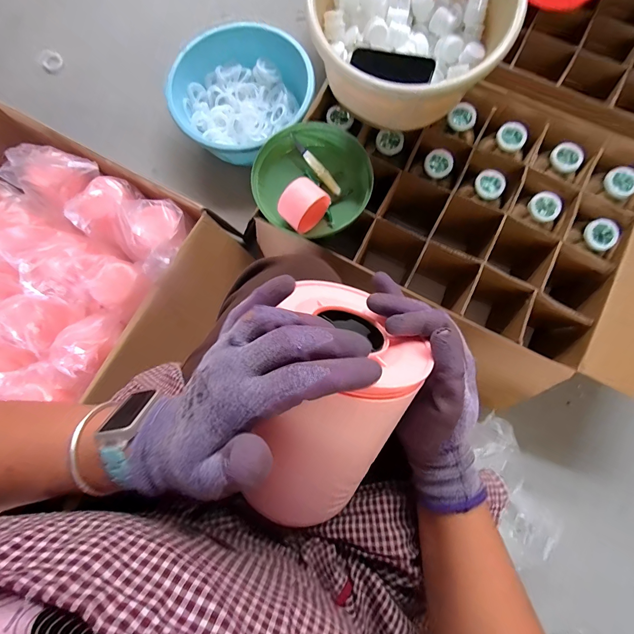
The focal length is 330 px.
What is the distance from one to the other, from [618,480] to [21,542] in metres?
0.973

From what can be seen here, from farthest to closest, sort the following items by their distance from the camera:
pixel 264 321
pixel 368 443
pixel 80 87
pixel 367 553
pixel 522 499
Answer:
1. pixel 80 87
2. pixel 522 499
3. pixel 367 553
4. pixel 368 443
5. pixel 264 321

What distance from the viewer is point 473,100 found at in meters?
0.688

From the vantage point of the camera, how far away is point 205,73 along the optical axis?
2.883 feet

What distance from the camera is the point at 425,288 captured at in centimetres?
79.3

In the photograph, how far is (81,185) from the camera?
2.054ft

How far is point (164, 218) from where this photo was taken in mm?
609

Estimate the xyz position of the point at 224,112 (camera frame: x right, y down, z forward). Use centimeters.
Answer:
(-24.3, -53.8, 86.9)

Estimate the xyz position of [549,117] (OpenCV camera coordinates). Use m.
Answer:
(0.467, -0.400, 0.660)

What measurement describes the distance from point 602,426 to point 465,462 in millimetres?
669

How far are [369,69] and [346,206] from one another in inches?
9.66

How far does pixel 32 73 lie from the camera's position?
98.0 cm

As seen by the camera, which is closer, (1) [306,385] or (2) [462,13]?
(1) [306,385]

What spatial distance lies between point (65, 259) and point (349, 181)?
0.539m

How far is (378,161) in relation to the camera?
73.1cm

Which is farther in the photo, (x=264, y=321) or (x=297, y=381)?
(x=264, y=321)

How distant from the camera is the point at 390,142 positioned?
68.6cm

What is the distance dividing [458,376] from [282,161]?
0.574m

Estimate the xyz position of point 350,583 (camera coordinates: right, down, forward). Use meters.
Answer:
(0.031, 0.245, 0.305)

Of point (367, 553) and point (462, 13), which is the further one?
point (462, 13)

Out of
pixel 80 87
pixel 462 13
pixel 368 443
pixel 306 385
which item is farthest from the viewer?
pixel 80 87

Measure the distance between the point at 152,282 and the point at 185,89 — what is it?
582mm

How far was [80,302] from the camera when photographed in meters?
0.614
